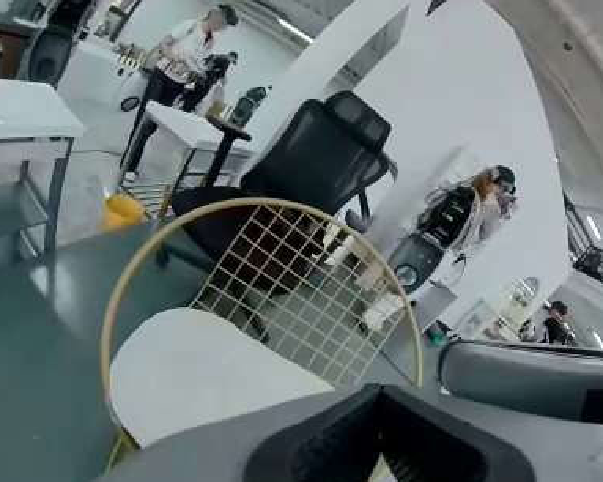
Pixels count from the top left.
Can you tell me which is farther away, the surface at (328, 185) or the surface at (199, 328)? surface at (328, 185)
Am I right that the surface at (175, 287) is closer to the camera than the surface at (219, 230), or not? Write 1 for yes and 0 for no. 0
In this picture, how far from the camera is the surface at (178, 180), in mm? Just the number. 1342
Report the depth value at the surface at (543, 175). In mm, please. Just the number. 1918
